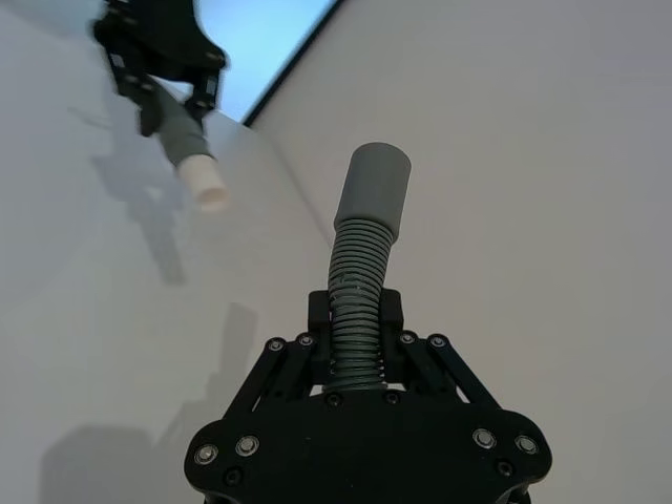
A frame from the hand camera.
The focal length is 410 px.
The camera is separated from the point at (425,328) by 60.3 cm.
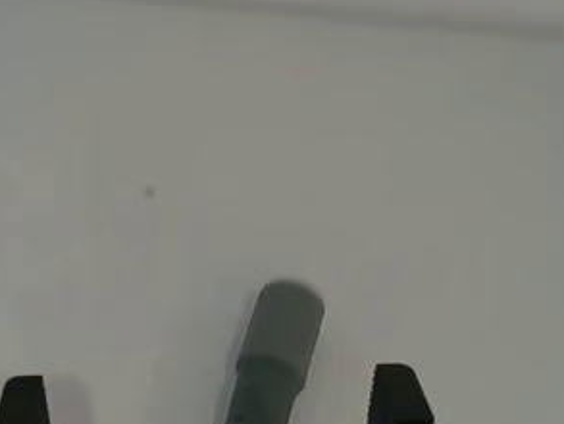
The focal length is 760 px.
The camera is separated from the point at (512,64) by 42.3 cm.
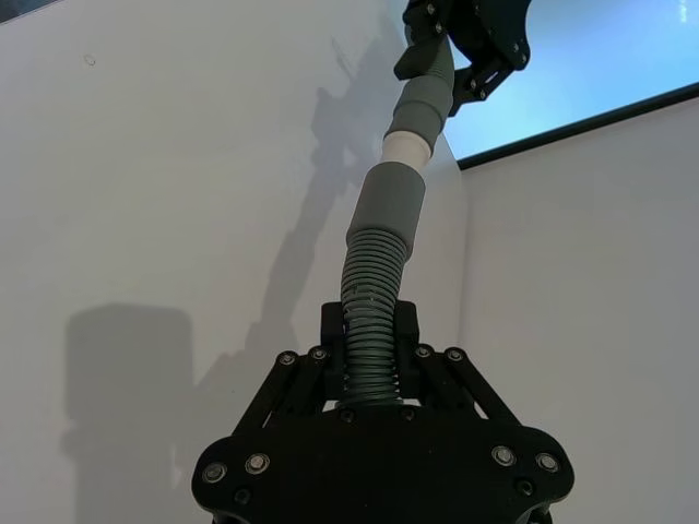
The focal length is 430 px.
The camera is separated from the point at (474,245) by 74.6 cm.
